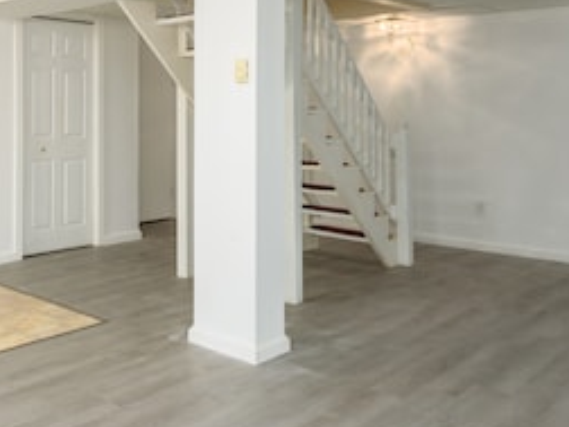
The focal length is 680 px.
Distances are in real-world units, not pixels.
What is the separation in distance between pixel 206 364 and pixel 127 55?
159 inches

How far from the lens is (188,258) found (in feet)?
18.2

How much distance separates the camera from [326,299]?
205 inches

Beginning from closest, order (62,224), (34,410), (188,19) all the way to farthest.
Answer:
(34,410)
(188,19)
(62,224)

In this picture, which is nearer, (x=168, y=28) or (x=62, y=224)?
(x=168, y=28)

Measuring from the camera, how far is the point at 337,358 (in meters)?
4.01

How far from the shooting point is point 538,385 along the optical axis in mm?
3894

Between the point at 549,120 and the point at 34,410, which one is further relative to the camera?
the point at 549,120

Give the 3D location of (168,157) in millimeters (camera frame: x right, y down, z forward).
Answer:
(-1469, -706, 8416)

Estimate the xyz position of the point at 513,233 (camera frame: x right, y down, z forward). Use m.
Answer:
(2.07, 0.13, 7.24)

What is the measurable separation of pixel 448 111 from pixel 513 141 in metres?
0.66

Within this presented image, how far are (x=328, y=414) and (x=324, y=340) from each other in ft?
3.35

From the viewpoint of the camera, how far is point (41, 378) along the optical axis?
3.33 m

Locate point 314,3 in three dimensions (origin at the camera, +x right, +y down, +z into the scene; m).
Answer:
(0.23, -1.71, 5.53)

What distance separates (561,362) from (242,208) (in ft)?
6.22

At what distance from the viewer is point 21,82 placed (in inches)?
220

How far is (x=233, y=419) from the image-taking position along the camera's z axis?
3.14 meters

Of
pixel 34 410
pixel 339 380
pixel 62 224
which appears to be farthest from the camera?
pixel 62 224

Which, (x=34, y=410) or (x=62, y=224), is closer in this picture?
(x=34, y=410)

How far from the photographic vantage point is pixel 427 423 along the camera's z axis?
3.31m

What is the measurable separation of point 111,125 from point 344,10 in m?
2.65

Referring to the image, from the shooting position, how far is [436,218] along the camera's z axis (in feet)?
25.0

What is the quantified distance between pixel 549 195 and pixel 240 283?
13.7 ft
